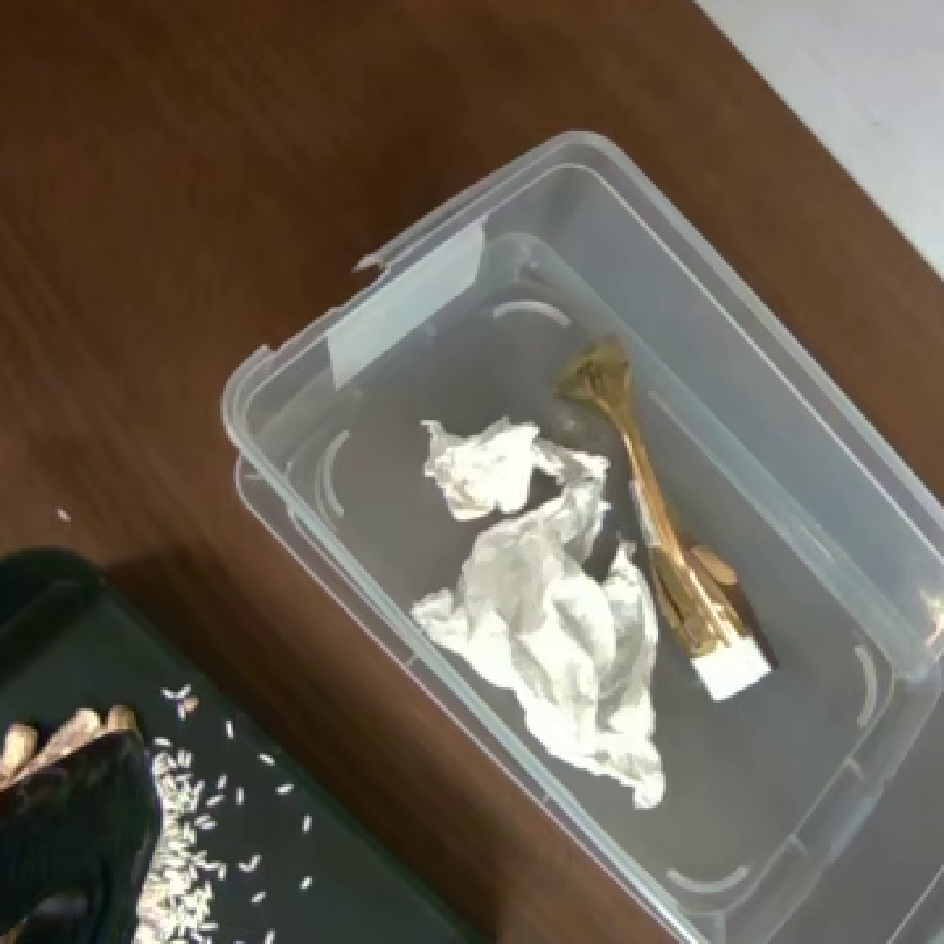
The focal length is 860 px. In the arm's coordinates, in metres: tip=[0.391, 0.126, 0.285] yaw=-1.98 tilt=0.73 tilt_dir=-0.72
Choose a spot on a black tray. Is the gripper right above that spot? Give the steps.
Black tray: pixel (35, 646)
Spot straight below the gripper: (397, 699)
Offset right in the picture ≈ -0.143 m
Offset up in the picture ≈ 0.020 m
Picture right, in the arm's axes = (cos(yaw), sin(yaw)) = (cos(-1.98), sin(-1.98)) = (-0.398, -0.917)
Picture up, in the arm's axes = (-sin(yaw), cos(yaw)) = (0.917, -0.398)
Move = offset right × picture right + offset up × picture up = -0.143 × (-0.398, -0.917) + 0.020 × (0.917, -0.398) = (0.075, 0.123) m
New position = tip + move = (0.391, 0.126) + (0.075, 0.123) = (0.466, 0.249) m
Distance to move = √(0.075² + 0.123²) = 0.144 m
Lined up (within 0.02 m)? 0.144 ≥ 0.02, so no
